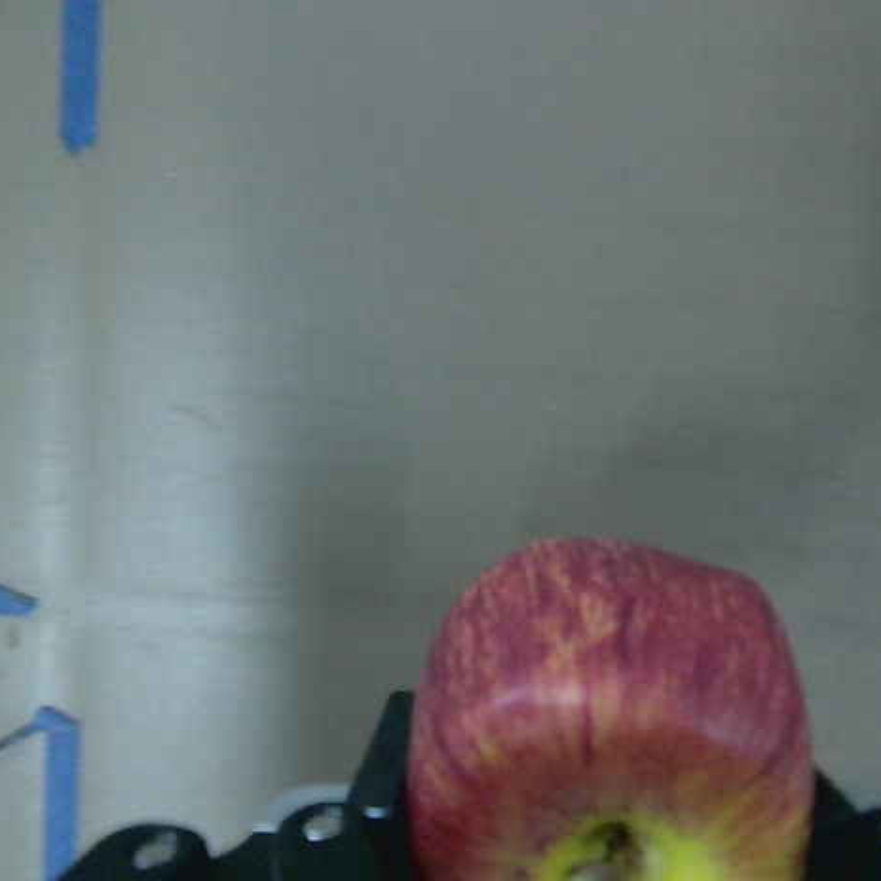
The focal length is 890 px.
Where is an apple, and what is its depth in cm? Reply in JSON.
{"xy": [614, 760], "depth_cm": 11.0}
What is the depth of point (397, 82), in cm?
22.0
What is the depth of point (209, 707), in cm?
25.3
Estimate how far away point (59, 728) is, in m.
0.26
